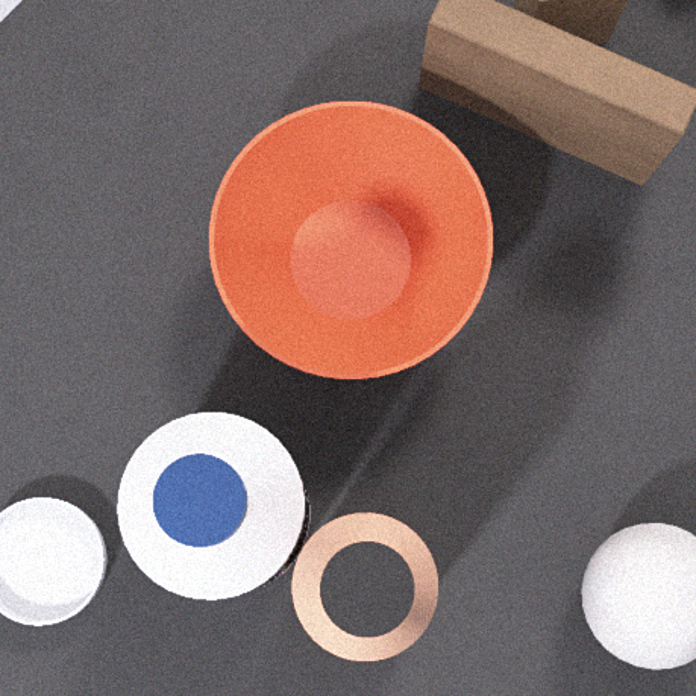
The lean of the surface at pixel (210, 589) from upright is 35°.
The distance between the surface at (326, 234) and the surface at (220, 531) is 7.4 in.
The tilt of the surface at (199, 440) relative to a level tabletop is 55°.
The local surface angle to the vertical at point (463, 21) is 90°.
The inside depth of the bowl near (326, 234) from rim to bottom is 1.7 in.
